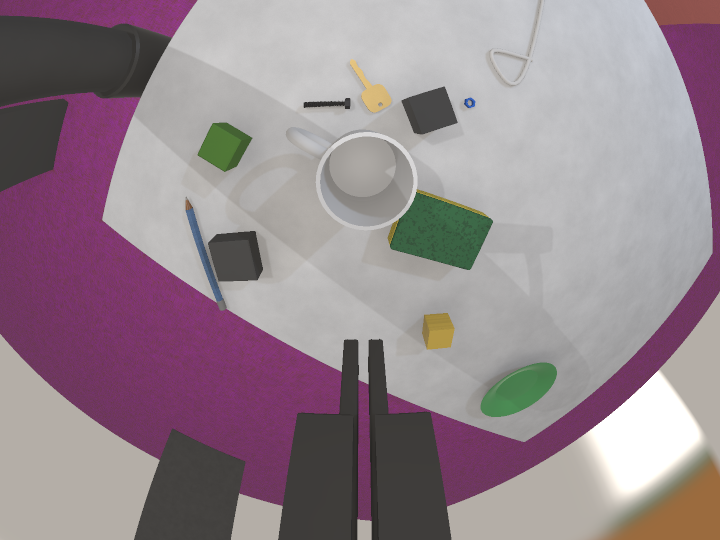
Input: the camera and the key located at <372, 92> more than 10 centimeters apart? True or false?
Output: True.
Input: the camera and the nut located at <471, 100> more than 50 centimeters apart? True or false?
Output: False.
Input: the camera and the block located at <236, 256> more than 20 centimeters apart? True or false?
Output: True.
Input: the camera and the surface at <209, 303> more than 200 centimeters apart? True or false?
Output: False.
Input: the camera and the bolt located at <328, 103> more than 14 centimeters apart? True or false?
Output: True.
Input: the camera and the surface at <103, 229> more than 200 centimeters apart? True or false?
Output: False.
